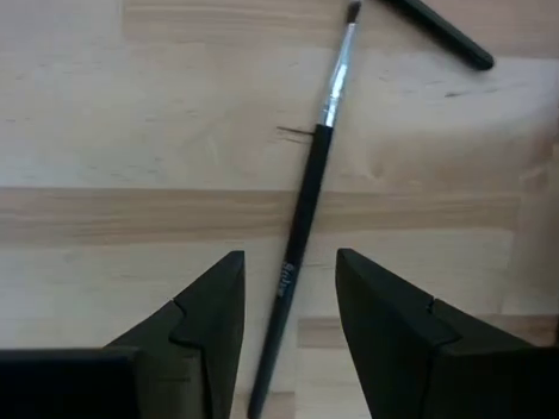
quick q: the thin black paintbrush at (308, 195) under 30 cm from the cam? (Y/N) Y.
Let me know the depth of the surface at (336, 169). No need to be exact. I'd say 13 cm.
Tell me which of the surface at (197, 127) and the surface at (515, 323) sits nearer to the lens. Closer: the surface at (197, 127)
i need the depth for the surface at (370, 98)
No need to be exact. I'd estimate 13 cm.
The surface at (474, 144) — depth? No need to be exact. Roughly 13 cm.
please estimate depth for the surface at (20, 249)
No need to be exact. 13 cm or so.
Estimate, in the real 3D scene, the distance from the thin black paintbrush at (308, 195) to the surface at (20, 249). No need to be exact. About 10 cm, straight-line.
